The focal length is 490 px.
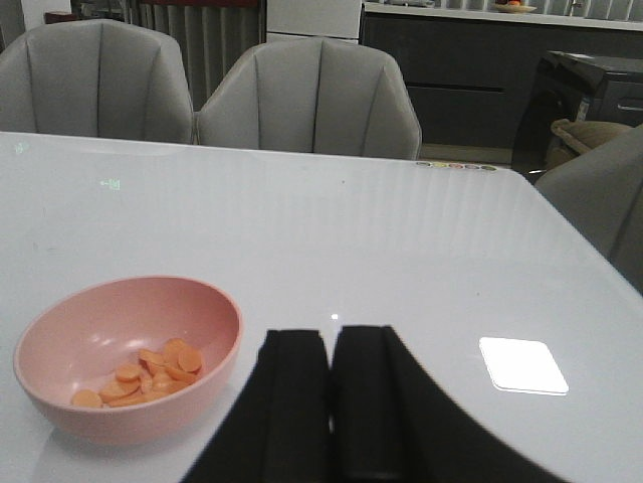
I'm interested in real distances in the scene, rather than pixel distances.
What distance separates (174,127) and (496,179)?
657mm

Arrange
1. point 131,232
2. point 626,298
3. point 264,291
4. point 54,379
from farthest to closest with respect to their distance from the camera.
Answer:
point 131,232
point 626,298
point 264,291
point 54,379

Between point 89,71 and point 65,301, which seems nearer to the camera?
point 65,301

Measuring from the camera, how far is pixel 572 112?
1.706 meters

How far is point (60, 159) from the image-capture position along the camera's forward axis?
764 mm

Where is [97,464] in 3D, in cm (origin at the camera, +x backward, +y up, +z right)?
(-29.3, -13.7, -12.9)

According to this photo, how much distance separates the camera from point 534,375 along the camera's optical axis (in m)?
0.390

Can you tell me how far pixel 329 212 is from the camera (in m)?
0.645

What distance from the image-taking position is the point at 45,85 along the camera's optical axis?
43.53 inches

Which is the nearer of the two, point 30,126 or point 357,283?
point 357,283

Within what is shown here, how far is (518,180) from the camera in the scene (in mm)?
810

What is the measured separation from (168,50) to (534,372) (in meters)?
1.005

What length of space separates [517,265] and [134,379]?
1.353 feet

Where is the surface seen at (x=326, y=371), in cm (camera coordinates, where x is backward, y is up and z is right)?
(-9.9, -2.8, 0.1)

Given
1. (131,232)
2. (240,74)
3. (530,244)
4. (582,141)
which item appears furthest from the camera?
(582,141)

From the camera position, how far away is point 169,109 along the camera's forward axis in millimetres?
1052

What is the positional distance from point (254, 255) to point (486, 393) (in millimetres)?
271

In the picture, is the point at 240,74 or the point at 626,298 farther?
the point at 240,74

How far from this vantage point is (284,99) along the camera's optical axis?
3.673 feet

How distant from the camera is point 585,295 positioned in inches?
19.88

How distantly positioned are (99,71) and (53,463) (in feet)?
3.398

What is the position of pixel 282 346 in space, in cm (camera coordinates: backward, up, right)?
(-10.7, -2.5, -0.8)

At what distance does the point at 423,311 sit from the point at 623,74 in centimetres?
148.4
